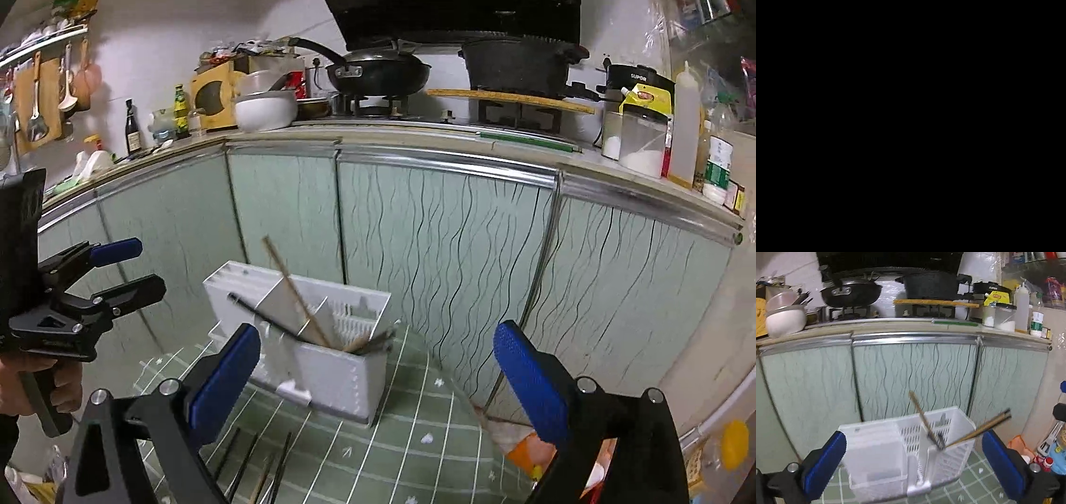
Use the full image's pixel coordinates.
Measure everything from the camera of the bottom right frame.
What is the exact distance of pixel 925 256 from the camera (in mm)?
806

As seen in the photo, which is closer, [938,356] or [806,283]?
[938,356]

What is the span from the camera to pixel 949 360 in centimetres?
58.5

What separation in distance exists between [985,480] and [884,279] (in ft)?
3.83

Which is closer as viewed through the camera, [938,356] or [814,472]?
[814,472]

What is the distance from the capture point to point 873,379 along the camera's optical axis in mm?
586

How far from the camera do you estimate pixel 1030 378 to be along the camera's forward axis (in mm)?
644

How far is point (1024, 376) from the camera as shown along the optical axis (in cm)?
63.3

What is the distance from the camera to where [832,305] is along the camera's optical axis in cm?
67.7

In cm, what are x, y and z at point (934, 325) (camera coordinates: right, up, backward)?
(8.0, 17.9, -53.8)

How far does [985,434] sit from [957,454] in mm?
206

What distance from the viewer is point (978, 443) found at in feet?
2.50

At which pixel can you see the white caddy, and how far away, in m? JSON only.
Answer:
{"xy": [887, 451], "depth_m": 0.243}

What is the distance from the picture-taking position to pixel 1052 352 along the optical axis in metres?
0.58

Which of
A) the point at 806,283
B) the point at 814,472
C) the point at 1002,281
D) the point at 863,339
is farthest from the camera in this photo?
the point at 1002,281

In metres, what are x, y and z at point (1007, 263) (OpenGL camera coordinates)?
(0.696, 0.852, -0.833)

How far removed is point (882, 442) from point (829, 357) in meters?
0.42

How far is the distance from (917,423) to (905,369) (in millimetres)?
295
